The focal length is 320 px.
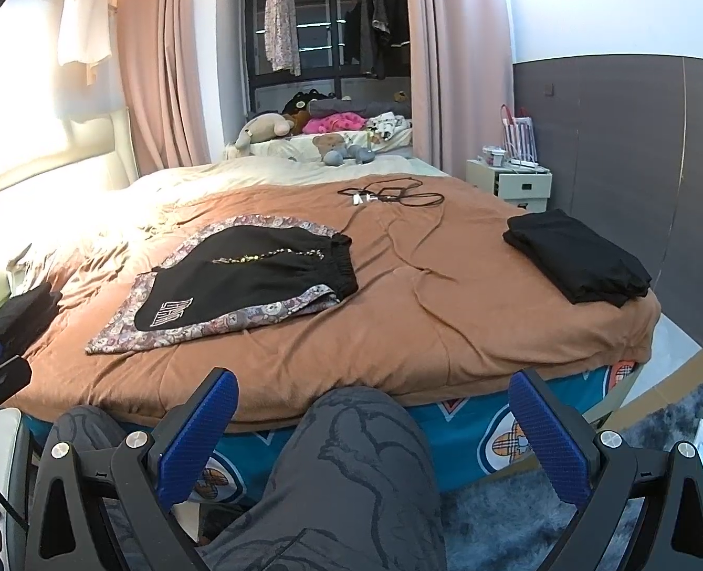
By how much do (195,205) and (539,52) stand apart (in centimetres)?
203.3

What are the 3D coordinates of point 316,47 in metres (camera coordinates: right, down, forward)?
(-0.337, -1.970, 2.225)

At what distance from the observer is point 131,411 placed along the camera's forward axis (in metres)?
0.376

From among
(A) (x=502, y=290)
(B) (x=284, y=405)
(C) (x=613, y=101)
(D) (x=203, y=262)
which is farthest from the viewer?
(C) (x=613, y=101)

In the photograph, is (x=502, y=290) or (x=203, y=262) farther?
(x=203, y=262)

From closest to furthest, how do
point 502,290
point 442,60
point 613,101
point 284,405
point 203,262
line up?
point 284,405, point 502,290, point 203,262, point 613,101, point 442,60

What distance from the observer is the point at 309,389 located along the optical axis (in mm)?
375

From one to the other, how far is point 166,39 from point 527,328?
2171mm

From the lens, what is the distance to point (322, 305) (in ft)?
1.668

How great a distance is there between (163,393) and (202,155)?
1.789 m

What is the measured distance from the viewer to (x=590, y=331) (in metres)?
0.419

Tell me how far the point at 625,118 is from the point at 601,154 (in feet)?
0.790

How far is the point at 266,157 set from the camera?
1620 mm

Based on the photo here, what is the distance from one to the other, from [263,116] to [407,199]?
4.435ft

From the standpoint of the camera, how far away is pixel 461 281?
0.553 metres

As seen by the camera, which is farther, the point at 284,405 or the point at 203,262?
the point at 203,262

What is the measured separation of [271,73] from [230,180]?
1644mm

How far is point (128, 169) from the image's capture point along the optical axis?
5.345 ft

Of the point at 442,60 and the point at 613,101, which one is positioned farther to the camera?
the point at 442,60

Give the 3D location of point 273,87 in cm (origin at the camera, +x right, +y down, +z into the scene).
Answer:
(-68.1, -162.6, 234.2)

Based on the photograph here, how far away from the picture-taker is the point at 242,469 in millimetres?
459

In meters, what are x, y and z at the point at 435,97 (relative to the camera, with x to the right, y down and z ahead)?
(0.467, -1.087, 1.650)

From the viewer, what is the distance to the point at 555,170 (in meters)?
1.530
